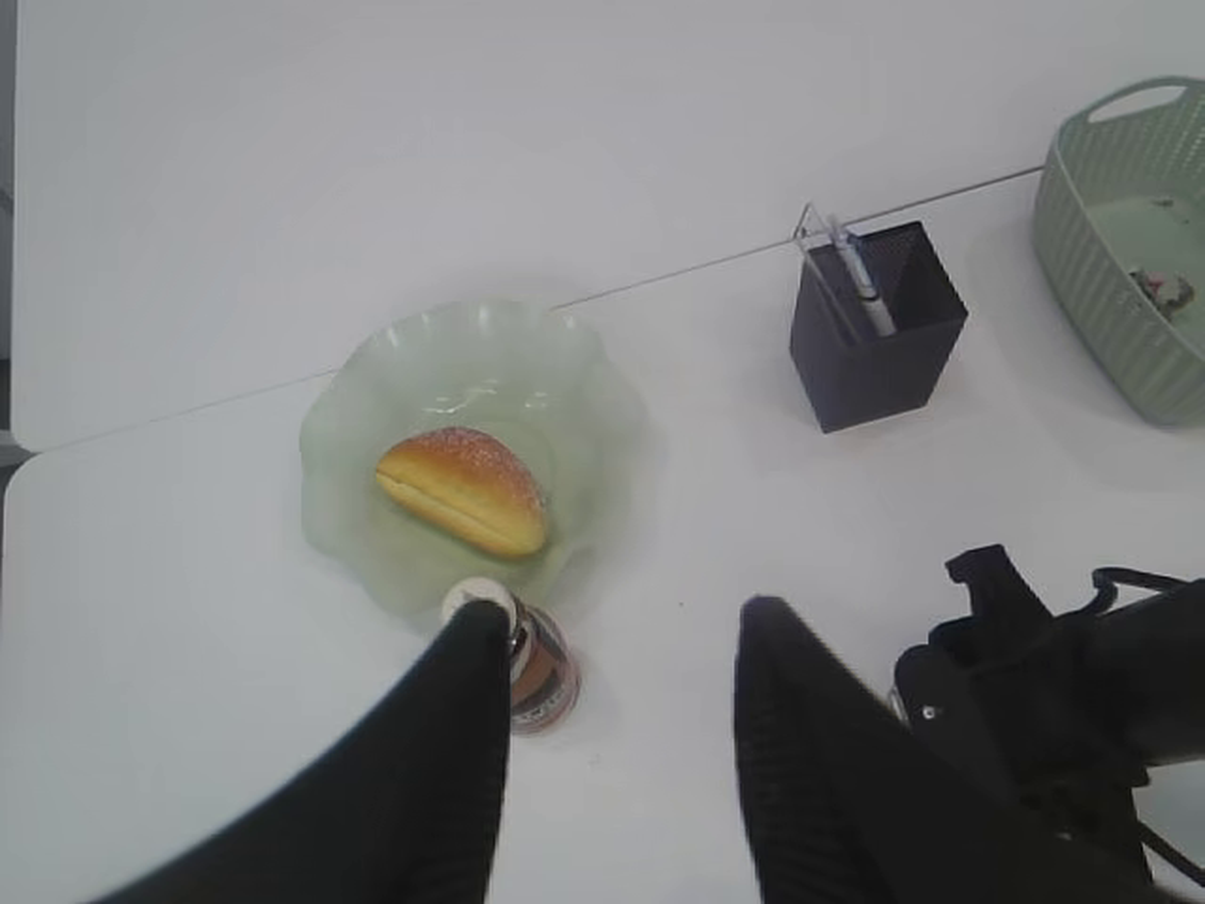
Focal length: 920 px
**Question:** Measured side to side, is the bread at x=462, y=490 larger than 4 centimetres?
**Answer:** yes

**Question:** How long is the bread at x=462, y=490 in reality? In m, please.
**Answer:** That's around 0.108 metres.

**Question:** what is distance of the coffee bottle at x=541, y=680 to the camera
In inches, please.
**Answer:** 18.2 inches.

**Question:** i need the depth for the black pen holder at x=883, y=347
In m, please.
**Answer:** The camera is 0.523 metres from the black pen holder at x=883, y=347.

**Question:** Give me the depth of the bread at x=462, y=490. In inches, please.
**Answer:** Around 21.6 inches.

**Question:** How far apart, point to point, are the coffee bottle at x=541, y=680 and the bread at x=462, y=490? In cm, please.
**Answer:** I get 13.4 centimetres.

